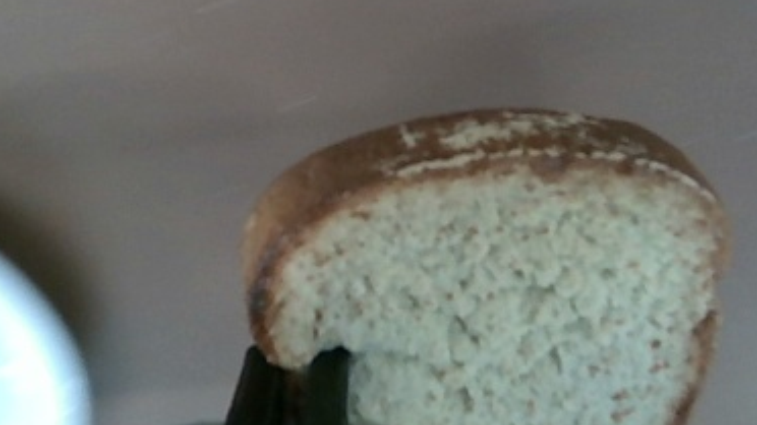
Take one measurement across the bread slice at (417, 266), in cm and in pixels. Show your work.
Physical size: about 10.2 cm
Edge pixels: (251, 217), (710, 352)
Size in pixels = sqrt((710 - 251)^2 + (352 - 217)^2) = 478 px
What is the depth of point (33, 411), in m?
0.32
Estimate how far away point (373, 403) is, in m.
0.16
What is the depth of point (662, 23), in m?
0.32
